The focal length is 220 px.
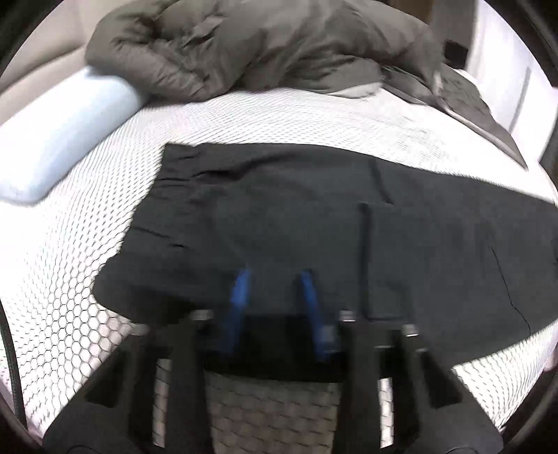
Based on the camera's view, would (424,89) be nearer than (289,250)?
No

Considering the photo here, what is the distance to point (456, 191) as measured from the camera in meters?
0.209

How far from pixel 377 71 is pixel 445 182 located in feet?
1.649

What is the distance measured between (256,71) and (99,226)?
16.10 inches

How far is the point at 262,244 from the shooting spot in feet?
0.477

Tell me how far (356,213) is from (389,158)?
0.531 feet

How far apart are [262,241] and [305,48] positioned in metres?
0.439

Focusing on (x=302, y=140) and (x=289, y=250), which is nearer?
(x=289, y=250)

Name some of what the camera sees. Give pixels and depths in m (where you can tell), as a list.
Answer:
- rumpled grey duvet (243, 45): 0.328 m
- bed (272, 115): 0.332 m
- pale blue pillow (62, 132)

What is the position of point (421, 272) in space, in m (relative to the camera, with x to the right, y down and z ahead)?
(0.116, 0.039, 0.136)

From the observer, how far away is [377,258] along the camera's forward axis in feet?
0.463

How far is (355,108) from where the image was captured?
39.8 centimetres

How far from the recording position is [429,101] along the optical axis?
468 millimetres

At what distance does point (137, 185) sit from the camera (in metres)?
0.208

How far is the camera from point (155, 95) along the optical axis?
1.300 ft

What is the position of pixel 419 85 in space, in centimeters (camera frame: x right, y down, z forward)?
(47.9, -44.5, 47.5)

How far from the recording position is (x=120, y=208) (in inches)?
7.36

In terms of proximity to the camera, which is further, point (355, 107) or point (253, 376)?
point (355, 107)
